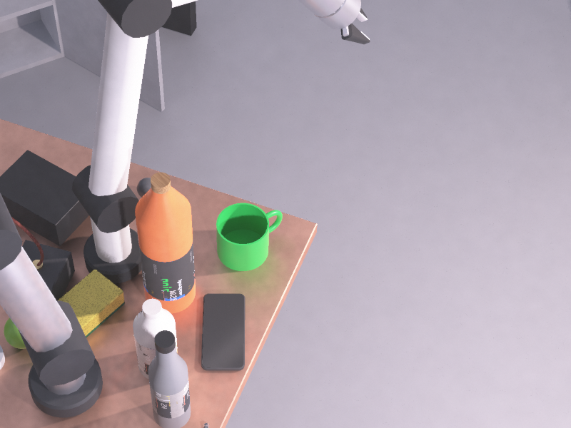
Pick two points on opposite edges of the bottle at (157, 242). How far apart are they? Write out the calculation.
True span ≈ 8.4 cm
Opposite edges: (139, 245), (192, 239)
Span in the image = sqrt((192 - 139)^2 + (245 - 239)^2) = 53 px
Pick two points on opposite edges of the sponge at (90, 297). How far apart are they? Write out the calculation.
True span ≈ 7.8 cm
Opposite edges: (78, 283), (108, 318)
Span in the image = sqrt((108 - 78)^2 + (318 - 283)^2) = 46 px
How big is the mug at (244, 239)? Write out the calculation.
True span ≈ 11.7 cm
Opposite edges: (237, 270), (252, 205)
Span in the image = sqrt((252 - 237)^2 + (270 - 205)^2) = 67 px
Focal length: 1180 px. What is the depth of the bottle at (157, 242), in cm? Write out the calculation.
Depth = focal length * true span / span in the image = 1180 * 8.4 / 53 = 187.0 cm
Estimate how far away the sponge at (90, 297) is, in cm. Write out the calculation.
Depth = focal length * true span / span in the image = 1180 * 7.8 / 46 = 200.1 cm
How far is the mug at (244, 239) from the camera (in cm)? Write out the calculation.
Depth = focal length * true span / span in the image = 1180 * 11.7 / 67 = 206.1 cm
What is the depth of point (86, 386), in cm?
188.6
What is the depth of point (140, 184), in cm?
213.6
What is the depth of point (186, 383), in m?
1.802
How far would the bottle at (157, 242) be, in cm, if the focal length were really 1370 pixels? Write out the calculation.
Depth = focal length * true span / span in the image = 1370 * 8.4 / 53 = 217.1 cm
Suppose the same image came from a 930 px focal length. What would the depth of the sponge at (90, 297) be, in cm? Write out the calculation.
Depth = focal length * true span / span in the image = 930 * 7.8 / 46 = 157.7 cm
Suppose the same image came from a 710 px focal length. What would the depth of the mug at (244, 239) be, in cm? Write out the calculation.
Depth = focal length * true span / span in the image = 710 * 11.7 / 67 = 124.0 cm
